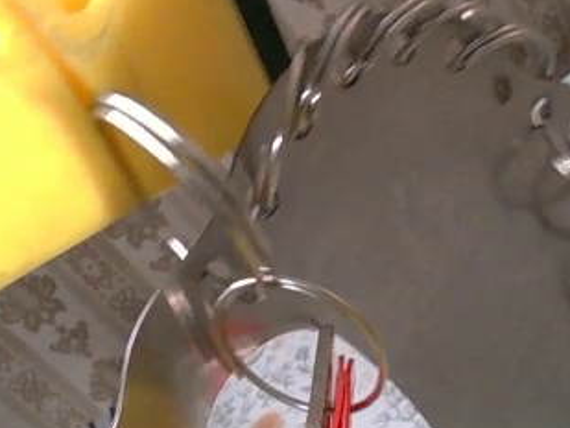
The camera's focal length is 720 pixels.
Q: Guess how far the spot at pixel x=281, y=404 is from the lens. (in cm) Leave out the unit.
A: 64.0
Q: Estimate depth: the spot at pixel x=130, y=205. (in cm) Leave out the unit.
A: 7.2
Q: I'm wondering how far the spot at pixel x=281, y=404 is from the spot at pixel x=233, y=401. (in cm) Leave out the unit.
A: 6.6
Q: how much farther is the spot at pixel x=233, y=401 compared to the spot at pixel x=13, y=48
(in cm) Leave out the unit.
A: 61.7
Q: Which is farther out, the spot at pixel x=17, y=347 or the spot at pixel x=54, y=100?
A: spot at pixel x=17, y=347
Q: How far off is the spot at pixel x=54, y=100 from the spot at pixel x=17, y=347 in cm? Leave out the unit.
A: 76.1
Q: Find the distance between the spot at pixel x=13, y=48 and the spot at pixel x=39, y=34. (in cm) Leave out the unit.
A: 0.3
